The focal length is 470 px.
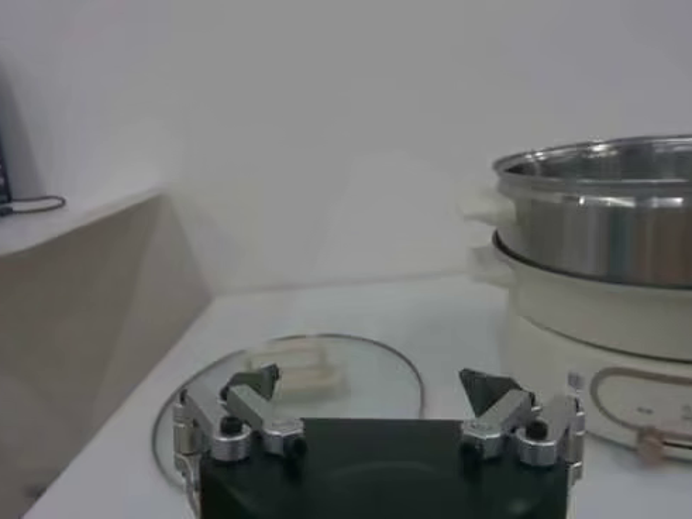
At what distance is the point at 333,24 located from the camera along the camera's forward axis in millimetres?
698

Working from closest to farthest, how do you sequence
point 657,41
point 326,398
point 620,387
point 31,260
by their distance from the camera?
point 620,387 < point 326,398 < point 657,41 < point 31,260

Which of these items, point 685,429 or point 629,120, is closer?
point 685,429

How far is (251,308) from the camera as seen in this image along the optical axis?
762 mm

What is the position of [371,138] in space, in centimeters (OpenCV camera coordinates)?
(4.1, -19.3, 74.4)

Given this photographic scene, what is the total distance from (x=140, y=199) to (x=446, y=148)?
48.2cm

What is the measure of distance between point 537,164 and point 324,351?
34.0 cm

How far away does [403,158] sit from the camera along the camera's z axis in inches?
29.46

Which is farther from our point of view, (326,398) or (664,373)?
(326,398)

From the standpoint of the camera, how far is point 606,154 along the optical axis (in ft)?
1.71

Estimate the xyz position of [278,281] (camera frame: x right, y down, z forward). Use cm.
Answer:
(-12.1, 3.9, 83.5)

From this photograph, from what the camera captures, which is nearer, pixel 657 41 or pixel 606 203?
pixel 606 203

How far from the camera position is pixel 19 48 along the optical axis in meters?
0.75

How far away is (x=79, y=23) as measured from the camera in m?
0.73

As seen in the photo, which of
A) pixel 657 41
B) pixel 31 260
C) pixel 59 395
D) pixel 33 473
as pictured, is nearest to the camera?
pixel 657 41

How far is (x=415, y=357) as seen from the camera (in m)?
0.56

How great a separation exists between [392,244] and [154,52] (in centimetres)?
49.2

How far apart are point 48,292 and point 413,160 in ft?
2.38

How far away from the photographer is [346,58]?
71.1 cm

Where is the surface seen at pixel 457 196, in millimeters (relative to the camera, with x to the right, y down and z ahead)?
(182, -102, 757)

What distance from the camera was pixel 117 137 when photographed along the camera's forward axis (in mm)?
784

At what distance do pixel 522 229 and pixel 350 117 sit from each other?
1.394ft

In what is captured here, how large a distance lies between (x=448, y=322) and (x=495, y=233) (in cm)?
21.2
